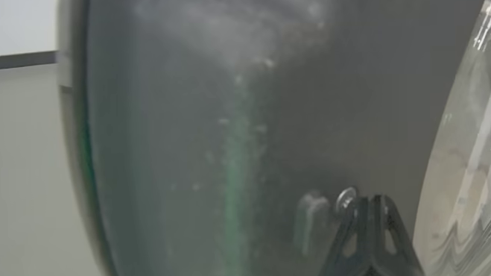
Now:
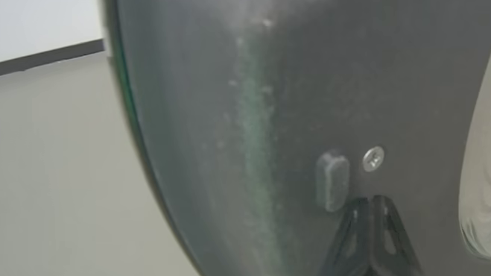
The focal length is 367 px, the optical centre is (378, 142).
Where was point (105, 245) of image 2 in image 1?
[8, 265]
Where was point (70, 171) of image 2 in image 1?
out of view
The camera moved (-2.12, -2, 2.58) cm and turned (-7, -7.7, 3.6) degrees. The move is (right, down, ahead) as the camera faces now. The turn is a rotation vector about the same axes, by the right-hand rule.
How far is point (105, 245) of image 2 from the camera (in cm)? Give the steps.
In image 1: (8, 265)
Lens distortion: too large to triangulate
Depth by eye ≈ 56.3 cm
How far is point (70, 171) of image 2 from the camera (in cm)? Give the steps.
In image 1: out of view, so can't triangulate
Depth by eye ≈ 66.4 cm
